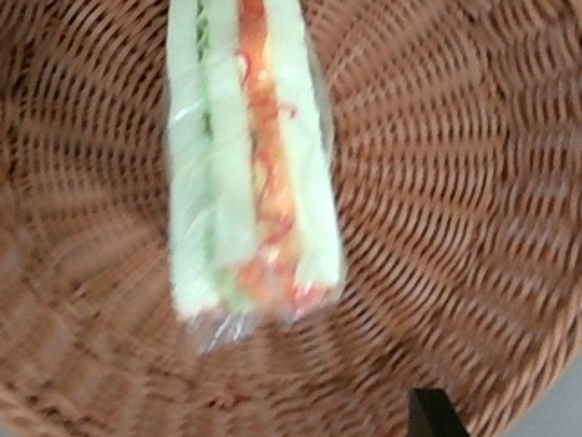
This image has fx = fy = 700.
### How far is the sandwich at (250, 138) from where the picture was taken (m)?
The sandwich at (250, 138) sits about 0.219 m away.

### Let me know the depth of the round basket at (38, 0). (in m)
I'd estimate 0.283 m.

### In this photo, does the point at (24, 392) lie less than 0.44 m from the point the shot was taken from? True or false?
true

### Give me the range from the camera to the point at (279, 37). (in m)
Roughly 0.238 m.

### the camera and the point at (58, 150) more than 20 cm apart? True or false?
true

